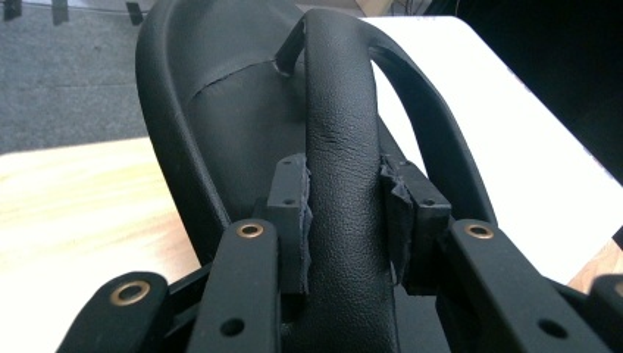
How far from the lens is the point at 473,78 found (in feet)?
1.042

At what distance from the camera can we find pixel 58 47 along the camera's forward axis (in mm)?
1105

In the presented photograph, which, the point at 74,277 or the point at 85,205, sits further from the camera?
the point at 85,205

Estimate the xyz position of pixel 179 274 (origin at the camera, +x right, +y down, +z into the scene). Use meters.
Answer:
(-0.120, 0.089, 0.289)

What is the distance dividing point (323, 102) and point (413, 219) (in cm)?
5.2

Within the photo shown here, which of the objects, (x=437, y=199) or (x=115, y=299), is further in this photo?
(x=437, y=199)

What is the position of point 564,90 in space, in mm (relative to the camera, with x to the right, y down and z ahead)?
(833, -284, 1040)

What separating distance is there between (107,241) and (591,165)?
17.85 inches

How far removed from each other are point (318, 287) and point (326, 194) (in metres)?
0.026

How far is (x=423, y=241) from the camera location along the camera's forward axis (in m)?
0.076

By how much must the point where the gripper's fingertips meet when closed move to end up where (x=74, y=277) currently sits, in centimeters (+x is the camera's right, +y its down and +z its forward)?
(-20.6, 8.1, 15.0)

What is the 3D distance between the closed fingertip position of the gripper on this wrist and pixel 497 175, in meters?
0.192

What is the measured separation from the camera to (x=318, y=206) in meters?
0.092

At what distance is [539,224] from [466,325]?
0.218m

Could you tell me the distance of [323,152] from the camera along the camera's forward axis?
99mm

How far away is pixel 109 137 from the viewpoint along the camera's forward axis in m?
1.001

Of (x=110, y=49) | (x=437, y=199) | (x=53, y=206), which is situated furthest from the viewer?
(x=110, y=49)

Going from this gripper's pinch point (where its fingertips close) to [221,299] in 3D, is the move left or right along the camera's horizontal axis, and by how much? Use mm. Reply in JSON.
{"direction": "left", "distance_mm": 25}

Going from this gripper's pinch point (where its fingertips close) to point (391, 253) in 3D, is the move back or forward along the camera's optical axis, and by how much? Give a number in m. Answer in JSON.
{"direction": "back", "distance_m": 0.024}

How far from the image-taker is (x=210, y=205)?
0.312 ft

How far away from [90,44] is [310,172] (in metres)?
1.420

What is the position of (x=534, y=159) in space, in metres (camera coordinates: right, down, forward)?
(0.193, -0.015, 0.275)

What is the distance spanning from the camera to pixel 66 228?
0.906ft

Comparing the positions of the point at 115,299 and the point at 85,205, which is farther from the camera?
the point at 85,205

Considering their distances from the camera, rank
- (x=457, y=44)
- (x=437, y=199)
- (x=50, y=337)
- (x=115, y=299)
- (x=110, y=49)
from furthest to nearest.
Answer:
(x=110, y=49)
(x=457, y=44)
(x=50, y=337)
(x=437, y=199)
(x=115, y=299)

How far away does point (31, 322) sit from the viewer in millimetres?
239

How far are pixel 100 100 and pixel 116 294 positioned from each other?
1.235 metres
